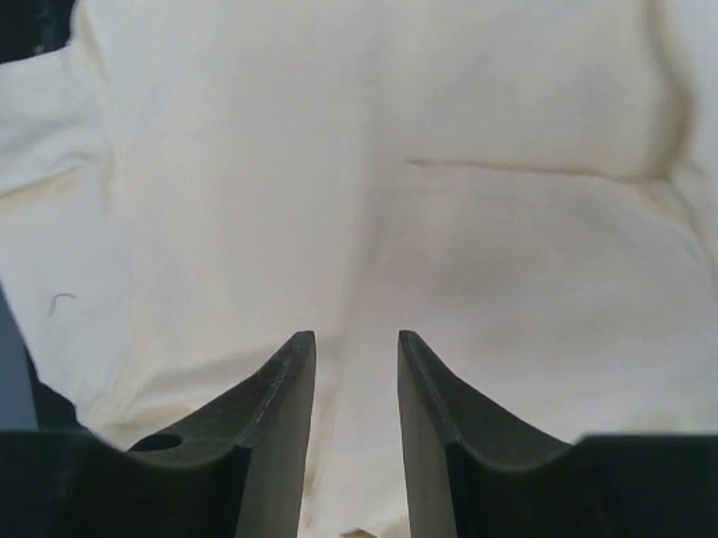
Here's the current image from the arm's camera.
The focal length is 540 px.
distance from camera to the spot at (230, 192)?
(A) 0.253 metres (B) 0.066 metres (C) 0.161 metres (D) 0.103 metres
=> A
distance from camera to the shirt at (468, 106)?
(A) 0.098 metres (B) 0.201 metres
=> B
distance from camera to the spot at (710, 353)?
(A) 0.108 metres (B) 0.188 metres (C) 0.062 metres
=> B
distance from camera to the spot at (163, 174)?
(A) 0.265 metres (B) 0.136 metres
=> A
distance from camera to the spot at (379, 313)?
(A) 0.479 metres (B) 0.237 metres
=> B
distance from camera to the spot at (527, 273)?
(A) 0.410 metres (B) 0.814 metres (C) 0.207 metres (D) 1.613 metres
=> C
